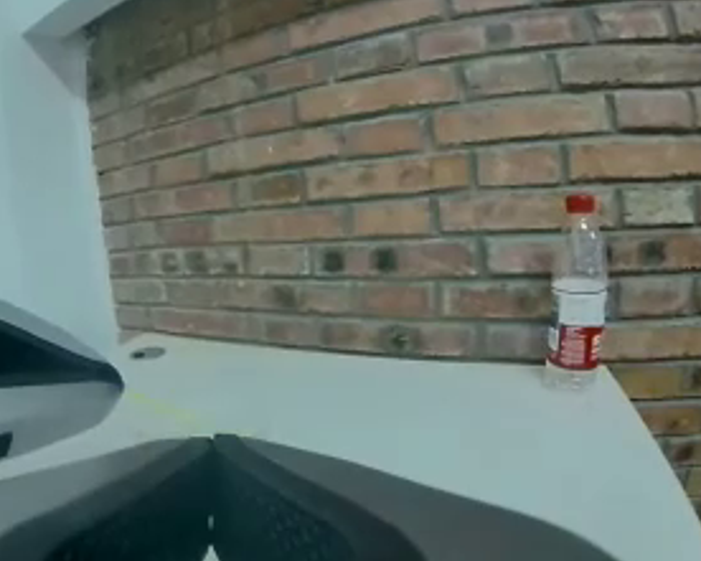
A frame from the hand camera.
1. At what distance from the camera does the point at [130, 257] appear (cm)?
68.6
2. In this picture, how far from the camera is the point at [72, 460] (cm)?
32.2
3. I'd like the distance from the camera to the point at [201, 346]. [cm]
65.2
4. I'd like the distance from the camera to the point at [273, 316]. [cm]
63.4
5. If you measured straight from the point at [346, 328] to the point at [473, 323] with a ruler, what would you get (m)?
0.185
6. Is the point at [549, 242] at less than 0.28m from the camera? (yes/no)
No
